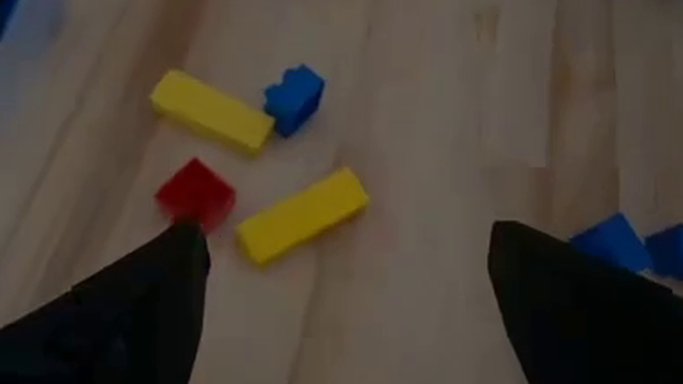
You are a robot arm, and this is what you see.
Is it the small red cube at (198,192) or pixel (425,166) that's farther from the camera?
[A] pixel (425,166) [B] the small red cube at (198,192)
A
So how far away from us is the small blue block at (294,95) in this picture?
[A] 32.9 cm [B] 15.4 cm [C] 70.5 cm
A
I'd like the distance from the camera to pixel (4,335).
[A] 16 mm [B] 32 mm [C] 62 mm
C
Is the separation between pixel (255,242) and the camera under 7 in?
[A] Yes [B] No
B
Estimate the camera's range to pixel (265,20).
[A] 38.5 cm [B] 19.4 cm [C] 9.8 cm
A
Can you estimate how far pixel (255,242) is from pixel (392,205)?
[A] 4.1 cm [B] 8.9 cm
B
